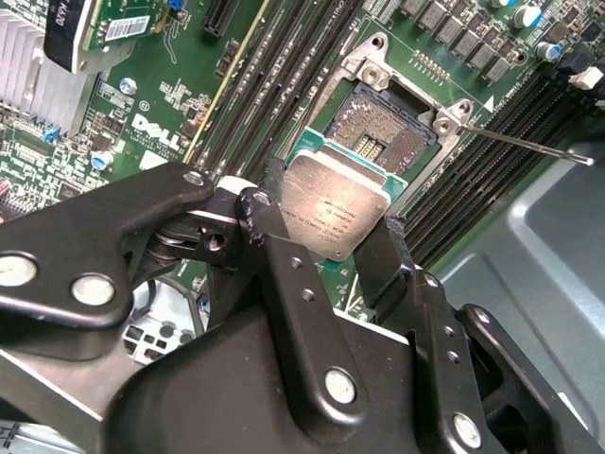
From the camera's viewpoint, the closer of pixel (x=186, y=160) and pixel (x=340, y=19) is pixel (x=340, y=19).
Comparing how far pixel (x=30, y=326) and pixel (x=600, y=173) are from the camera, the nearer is pixel (x=30, y=326).
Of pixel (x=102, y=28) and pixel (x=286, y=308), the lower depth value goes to pixel (x=286, y=308).
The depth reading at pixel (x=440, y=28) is 16.7 centimeters.
